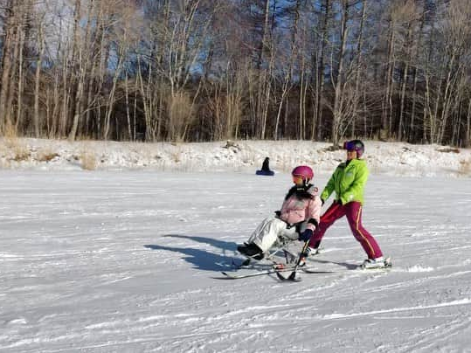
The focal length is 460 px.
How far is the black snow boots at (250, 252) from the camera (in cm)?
497.3
